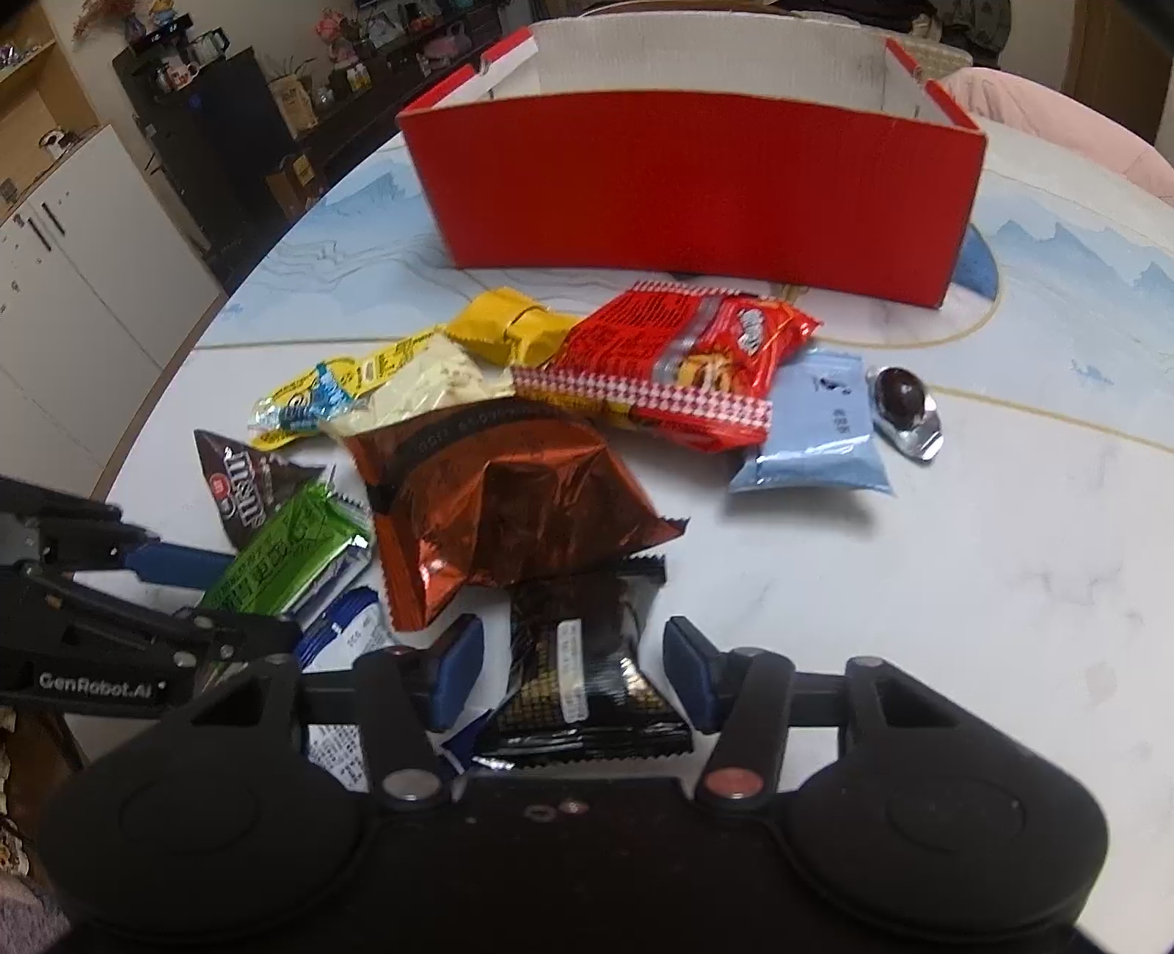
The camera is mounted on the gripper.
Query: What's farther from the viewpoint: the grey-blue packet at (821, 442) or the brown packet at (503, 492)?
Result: grey-blue packet
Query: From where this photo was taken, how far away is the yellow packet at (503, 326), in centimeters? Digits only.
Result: 24
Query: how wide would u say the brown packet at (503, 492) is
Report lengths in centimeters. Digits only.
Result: 8
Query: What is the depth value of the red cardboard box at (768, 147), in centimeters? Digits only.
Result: 19
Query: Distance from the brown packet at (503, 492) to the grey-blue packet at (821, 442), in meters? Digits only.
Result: 0.11
